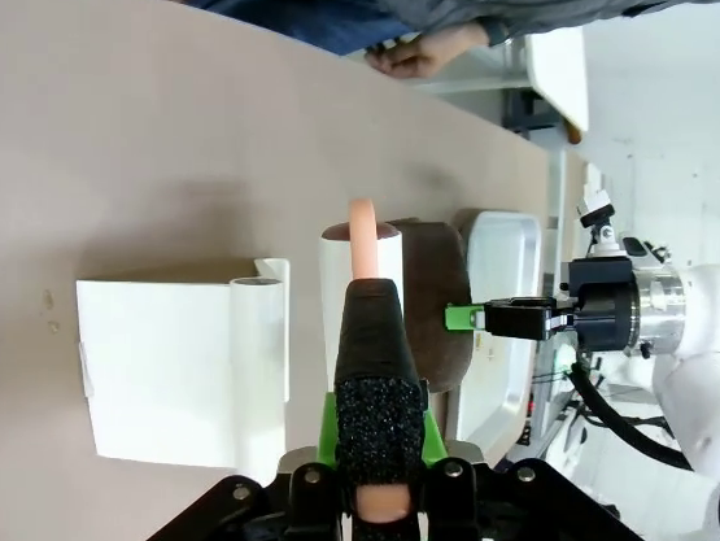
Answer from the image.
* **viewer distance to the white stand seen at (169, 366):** 223 millimeters
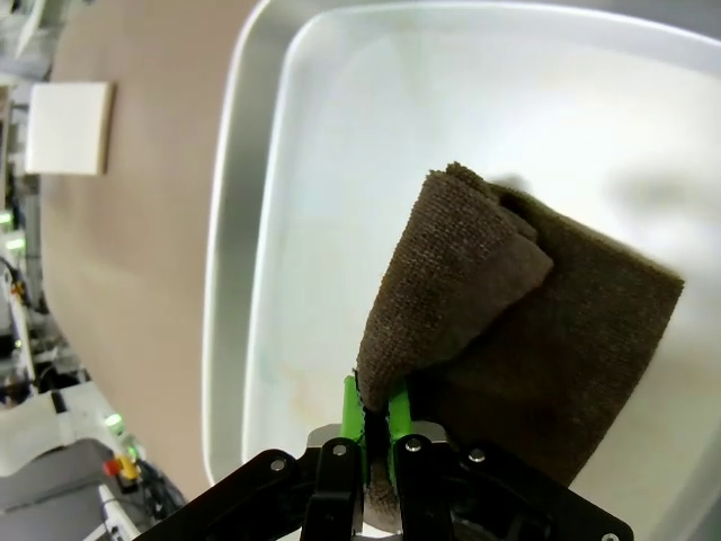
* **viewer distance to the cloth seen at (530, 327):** 140 millimeters
